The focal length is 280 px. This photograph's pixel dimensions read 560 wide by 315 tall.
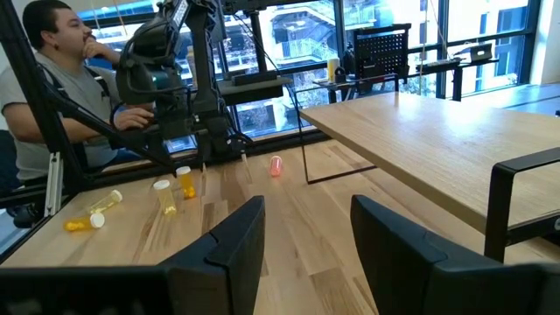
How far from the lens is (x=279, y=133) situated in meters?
0.881

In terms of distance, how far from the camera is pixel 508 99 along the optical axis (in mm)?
3696

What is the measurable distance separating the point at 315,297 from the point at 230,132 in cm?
53.2

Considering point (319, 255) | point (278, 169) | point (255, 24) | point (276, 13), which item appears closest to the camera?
point (319, 255)

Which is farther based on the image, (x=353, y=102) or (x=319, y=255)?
(x=353, y=102)

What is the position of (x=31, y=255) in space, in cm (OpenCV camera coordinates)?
(-41.1, 15.8, 45.5)

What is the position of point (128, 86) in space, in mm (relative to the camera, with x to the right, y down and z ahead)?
(-253, -116, 453)

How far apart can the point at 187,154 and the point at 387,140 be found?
0.609m

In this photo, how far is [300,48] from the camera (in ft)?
11.344

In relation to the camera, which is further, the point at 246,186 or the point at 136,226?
the point at 246,186

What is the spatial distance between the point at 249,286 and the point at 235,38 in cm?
306.7

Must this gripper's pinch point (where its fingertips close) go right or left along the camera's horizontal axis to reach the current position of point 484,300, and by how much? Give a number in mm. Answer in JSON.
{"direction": "right", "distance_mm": 22}

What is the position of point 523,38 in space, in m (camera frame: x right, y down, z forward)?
(3.226, -1.622, 3.819)

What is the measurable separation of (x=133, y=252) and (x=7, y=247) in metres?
0.269

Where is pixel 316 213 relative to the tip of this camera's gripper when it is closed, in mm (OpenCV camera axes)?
(39, 70, 352)

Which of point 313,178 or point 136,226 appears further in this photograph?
point 313,178

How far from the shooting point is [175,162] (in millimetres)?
748

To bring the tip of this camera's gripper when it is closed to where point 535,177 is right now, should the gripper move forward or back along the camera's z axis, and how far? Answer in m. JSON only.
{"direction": "forward", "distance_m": 0.080}

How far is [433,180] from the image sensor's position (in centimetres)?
19.9

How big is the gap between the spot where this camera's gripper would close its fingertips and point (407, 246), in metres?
0.045

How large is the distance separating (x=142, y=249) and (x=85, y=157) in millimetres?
437

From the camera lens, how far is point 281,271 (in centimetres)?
34.5

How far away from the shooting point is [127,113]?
912 millimetres

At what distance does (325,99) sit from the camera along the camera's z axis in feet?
9.457

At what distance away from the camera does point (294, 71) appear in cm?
351.0

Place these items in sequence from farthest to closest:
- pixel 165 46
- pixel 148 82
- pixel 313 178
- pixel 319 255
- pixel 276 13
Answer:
1. pixel 276 13
2. pixel 313 178
3. pixel 165 46
4. pixel 148 82
5. pixel 319 255

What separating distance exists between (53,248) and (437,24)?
4292 millimetres
